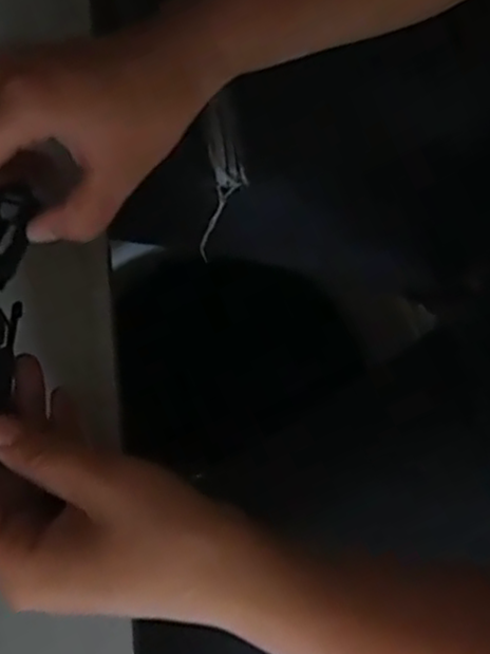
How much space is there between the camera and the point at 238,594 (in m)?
0.261

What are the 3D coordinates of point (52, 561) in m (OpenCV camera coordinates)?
(-0.065, 0.077, 0.249)

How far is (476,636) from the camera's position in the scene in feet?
0.987

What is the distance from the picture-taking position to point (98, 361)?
0.346 metres

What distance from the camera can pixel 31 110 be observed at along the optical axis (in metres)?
0.269

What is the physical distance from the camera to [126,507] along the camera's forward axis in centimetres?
25.5

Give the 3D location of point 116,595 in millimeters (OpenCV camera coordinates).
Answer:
(-43, 88, 251)

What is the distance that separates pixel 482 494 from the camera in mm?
446

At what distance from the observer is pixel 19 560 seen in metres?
0.252

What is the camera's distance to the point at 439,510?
44.6cm

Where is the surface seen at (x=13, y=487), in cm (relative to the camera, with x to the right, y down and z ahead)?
(-8.5, 5.8, 27.2)

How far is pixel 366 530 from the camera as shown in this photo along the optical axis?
1.472 feet
